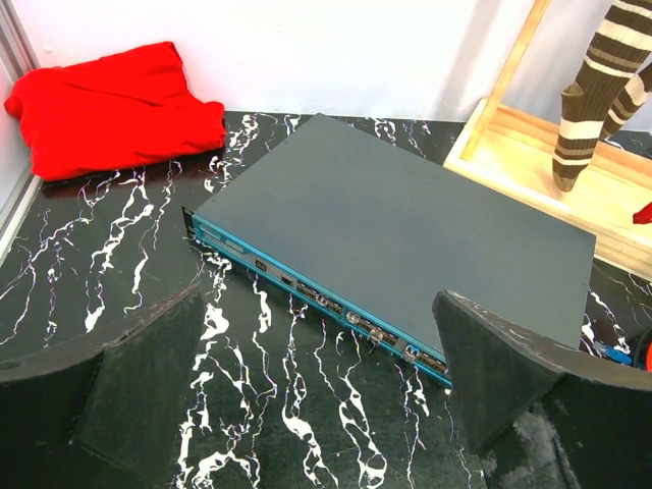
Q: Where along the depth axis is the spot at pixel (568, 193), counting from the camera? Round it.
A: 25 in.
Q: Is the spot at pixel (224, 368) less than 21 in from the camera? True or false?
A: True.
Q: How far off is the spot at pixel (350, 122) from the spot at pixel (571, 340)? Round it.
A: 19 in.
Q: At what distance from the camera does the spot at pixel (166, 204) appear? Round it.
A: 21 in.
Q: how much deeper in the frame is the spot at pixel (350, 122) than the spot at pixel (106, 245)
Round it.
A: 9 in.
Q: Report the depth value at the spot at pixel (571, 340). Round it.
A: 16 in.
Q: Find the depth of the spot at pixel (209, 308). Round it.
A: 17 in.
